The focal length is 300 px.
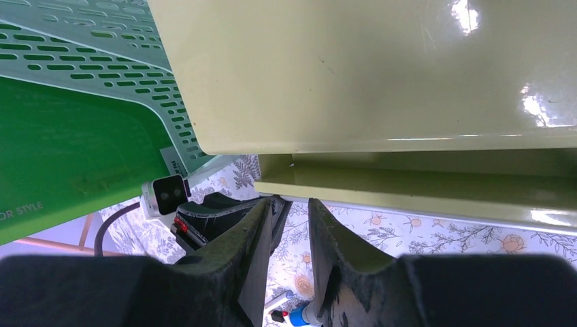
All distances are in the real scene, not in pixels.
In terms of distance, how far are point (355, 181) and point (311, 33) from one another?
0.12 m

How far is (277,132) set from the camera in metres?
0.21

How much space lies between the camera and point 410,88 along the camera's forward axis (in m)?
0.15

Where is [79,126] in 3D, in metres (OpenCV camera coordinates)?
(-0.243, -0.047, 0.335)

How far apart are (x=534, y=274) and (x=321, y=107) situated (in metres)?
0.16

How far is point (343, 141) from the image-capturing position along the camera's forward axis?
7.37 inches

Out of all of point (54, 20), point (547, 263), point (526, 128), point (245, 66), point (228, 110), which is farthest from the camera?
point (54, 20)

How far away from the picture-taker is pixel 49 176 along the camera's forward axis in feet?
0.92

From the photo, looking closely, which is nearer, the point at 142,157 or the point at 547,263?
the point at 547,263

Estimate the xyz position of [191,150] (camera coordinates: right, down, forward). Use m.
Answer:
(-0.145, -0.023, 0.427)

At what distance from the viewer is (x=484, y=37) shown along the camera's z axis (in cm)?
12.8

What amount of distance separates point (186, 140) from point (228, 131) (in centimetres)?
21.5

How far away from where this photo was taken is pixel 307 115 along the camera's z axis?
196 millimetres

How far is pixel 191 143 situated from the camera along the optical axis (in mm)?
432

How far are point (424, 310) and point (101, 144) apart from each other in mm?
395

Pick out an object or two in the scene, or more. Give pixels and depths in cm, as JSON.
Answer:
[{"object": "box", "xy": [382, 68], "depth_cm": 15.9}]

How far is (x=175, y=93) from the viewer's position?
44.0cm

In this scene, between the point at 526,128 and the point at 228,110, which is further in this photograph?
the point at 228,110
